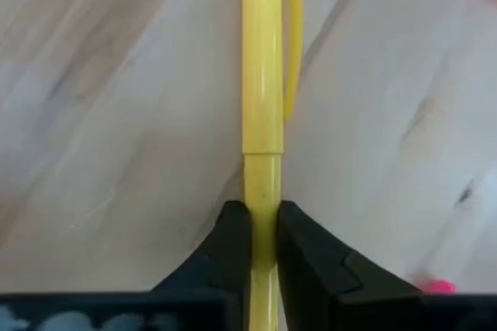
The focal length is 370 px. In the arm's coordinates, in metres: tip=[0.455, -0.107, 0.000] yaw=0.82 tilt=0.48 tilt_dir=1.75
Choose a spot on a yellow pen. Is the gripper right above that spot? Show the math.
Yellow pen: at (266, 169)
Spot straight below the gripper: (266, 221)
Error right in the picture ≈ -0.005 m
Error up in the picture ≈ 0.016 m
Picture right, in the arm's axes = (cos(yaw), sin(yaw)) = (cos(0.82), sin(0.82)) = (0.682, 0.731)
Picture up, in the arm's axes = (-sin(yaw), cos(yaw)) = (-0.731, 0.682)
Move = error right * picture right + error up * picture up = -0.005 * (0.682, 0.731) + 0.016 * (-0.731, 0.682) = (-0.015, 0.007) m
Target = tip + move = (0.455, -0.107) + (-0.015, 0.007) = (0.440, -0.100) m
Length of the move = sqrt((-0.015)^2 + 0.007^2) = 0.017 m
Lined up (within 0.02 m)? 0.017 < 0.02, so yes
